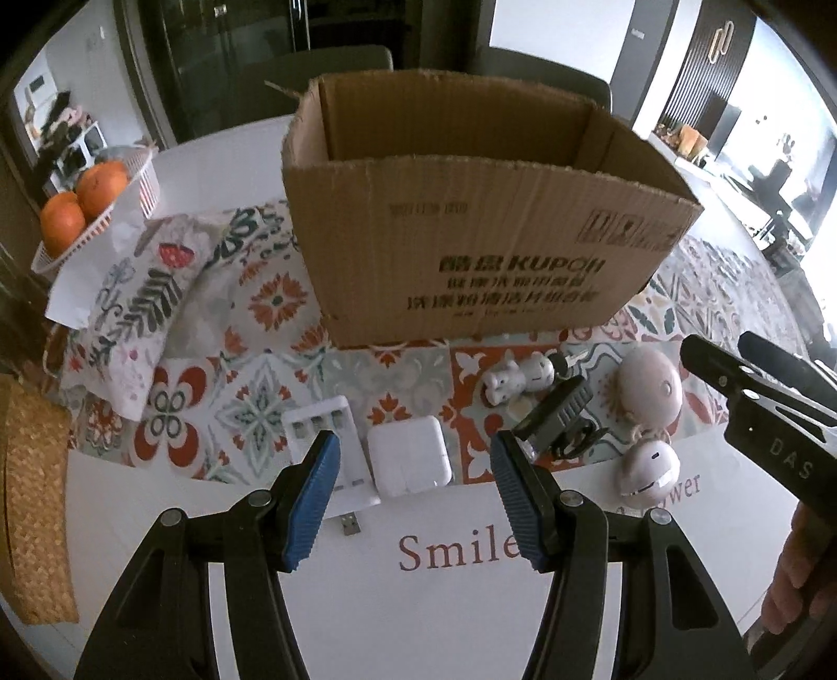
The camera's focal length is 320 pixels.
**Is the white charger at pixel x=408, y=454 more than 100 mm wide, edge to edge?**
No.

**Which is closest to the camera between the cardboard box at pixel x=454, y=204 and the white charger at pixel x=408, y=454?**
The cardboard box.

